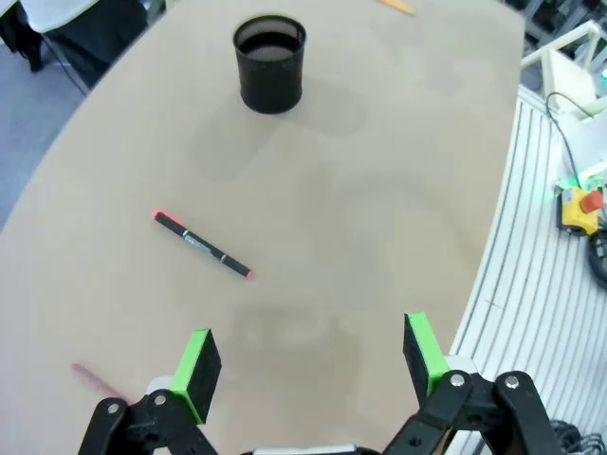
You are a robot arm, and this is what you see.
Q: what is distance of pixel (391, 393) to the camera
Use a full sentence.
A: Looking through the camera, pixel (391, 393) is about 347 mm away.
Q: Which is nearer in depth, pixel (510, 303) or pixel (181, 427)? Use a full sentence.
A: In the comparison between pixel (510, 303) and pixel (181, 427), the closer to the camera is pixel (181, 427).
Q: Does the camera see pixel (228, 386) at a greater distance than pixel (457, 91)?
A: No.
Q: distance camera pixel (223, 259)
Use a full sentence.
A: Looking through the camera, pixel (223, 259) is about 366 mm away.
